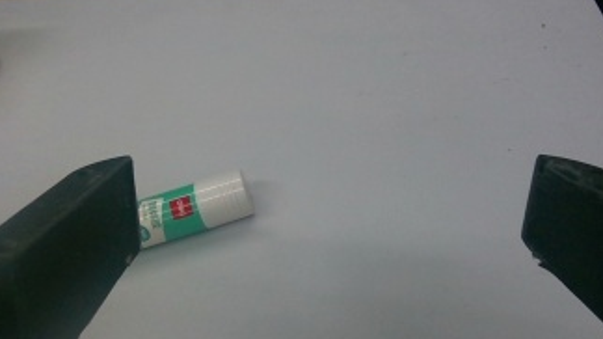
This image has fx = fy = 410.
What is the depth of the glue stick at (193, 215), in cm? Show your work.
True span ≈ 2.4 cm
Edges: (185, 187), (199, 232)
Span in pixels = √((199 - 185)² + (232 - 187)²) = 47 px
Distance from the camera = focal length · true span / span in pixels = 410 · 2.4 / 47 = 20.9 cm
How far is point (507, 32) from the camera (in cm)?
28.8
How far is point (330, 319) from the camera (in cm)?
17.7
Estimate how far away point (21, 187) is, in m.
0.262
